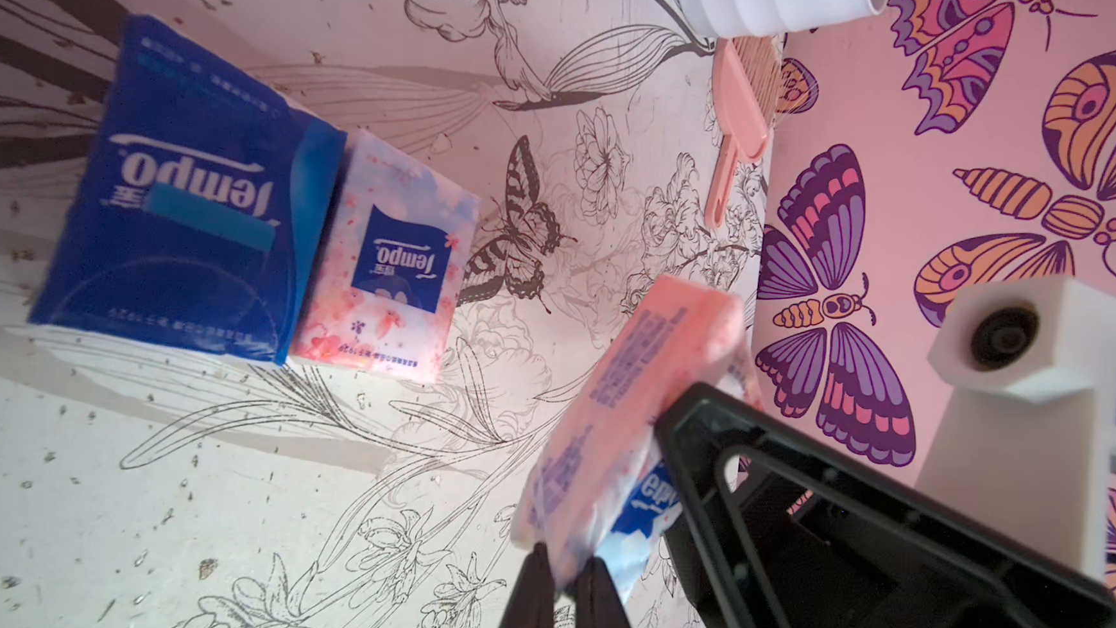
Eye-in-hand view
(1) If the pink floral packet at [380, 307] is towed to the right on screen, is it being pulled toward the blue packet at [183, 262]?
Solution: no
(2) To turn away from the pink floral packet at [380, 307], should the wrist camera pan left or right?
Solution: right
